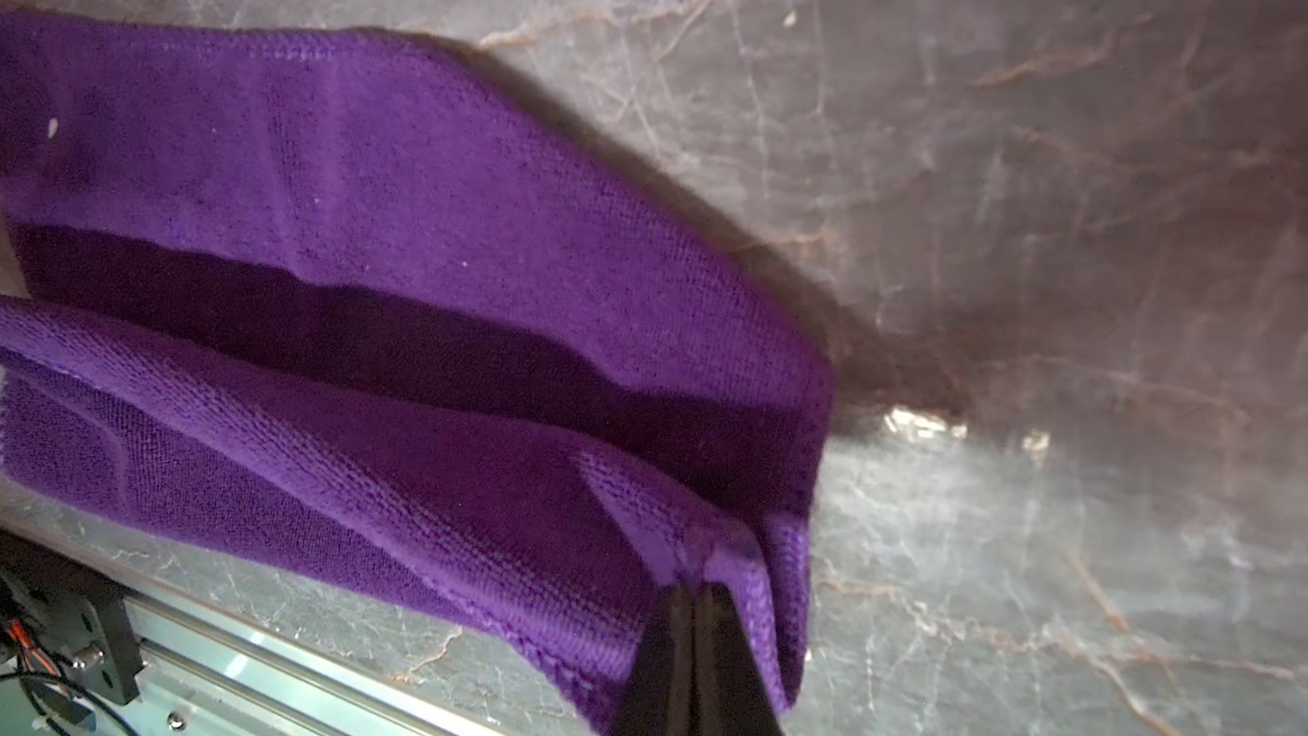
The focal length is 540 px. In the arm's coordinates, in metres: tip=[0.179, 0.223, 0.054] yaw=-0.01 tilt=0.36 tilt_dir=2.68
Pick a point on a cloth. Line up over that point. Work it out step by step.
Cloth: at (373, 354)
Spot straight below the gripper: (732, 510)
Offset right in the image ~ -0.105 m
Offset up in the image ~ 0.020 m
Image right, in the arm's axes = (cos(yaw), sin(yaw)) = (cos(-0.01), sin(-0.01)) = (1.000, -0.010)
Image up, in the arm's axes = (-sin(yaw), cos(yaw)) = (0.010, 1.000)
Move = offset right * image right + offset up * image up = -0.105 * (1.000, -0.010) + 0.020 * (0.010, 1.000) = (-0.105, 0.021) m
Target = tip + move = (0.179, 0.223) + (-0.105, 0.021) = (0.074, 0.244) m
Length of the move = sqrt((-0.105)**2 + 0.021**2) = 0.107 m
Lined up already (within 0.02 m)? 0.107 >= 0.02, so no
